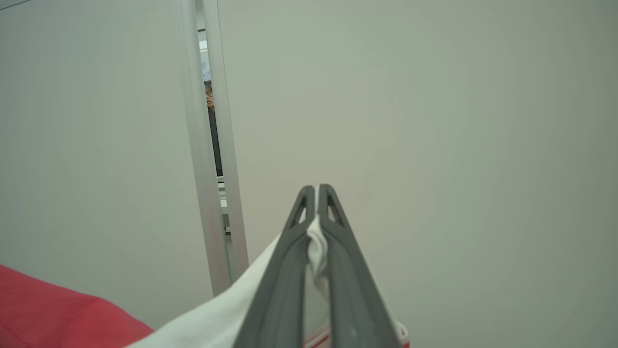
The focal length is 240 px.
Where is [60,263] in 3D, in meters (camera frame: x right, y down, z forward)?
(-0.563, 0.206, 0.516)

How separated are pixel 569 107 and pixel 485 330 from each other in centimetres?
45.2

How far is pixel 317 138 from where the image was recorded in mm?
451

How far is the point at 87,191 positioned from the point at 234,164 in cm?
33.4

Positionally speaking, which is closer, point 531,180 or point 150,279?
point 531,180

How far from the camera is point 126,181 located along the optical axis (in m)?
0.49

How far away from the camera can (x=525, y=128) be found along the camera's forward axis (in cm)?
41.9

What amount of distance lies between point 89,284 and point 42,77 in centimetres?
46.9

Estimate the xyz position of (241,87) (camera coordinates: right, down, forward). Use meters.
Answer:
(-0.125, -0.165, 0.456)

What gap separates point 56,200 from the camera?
505mm

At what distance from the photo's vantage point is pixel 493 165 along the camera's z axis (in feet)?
1.41

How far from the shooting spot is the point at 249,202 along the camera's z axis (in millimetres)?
470

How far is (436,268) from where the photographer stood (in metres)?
0.45

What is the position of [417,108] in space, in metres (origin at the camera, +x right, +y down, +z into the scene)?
(0.203, -0.118, 0.433)

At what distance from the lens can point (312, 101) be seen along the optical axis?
1.467ft

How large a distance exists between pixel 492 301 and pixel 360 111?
44.5 centimetres

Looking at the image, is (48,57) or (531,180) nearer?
(531,180)

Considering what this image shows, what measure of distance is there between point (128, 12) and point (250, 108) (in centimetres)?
32.5

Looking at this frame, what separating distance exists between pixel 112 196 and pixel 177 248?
178mm

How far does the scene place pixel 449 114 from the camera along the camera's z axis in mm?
429

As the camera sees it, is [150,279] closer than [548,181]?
No
